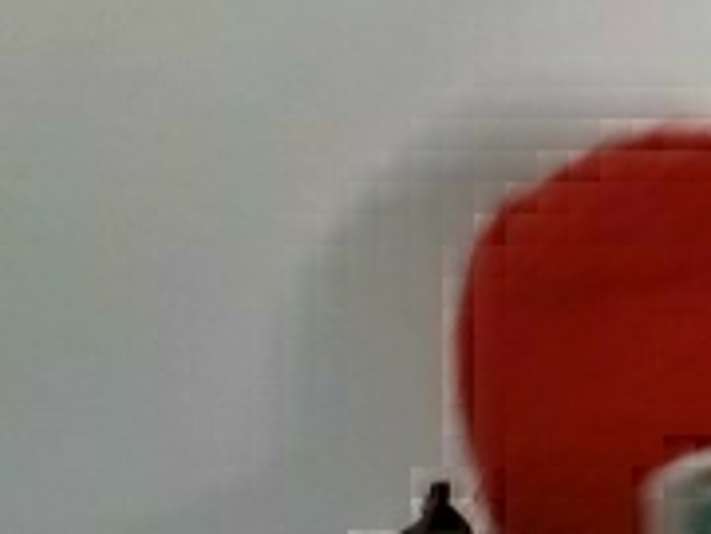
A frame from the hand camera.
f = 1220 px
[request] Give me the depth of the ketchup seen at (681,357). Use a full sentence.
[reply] The estimated depth of the ketchup seen at (681,357) from the camera is 15.3cm.
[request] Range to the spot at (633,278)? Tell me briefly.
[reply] The depth at the spot at (633,278) is 15.7cm.
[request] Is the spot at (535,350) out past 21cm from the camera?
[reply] No
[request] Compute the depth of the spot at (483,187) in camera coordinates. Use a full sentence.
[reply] The estimated depth of the spot at (483,187) from the camera is 18.8cm.
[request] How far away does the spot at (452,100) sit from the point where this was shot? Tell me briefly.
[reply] From the lens, the spot at (452,100) is about 18.9cm away.
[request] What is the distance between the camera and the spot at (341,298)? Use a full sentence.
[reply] Seen from the camera, the spot at (341,298) lies at a depth of 19.2cm.
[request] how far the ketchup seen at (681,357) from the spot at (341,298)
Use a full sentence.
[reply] The actual distance between the ketchup seen at (681,357) and the spot at (341,298) is close to 5.9cm.
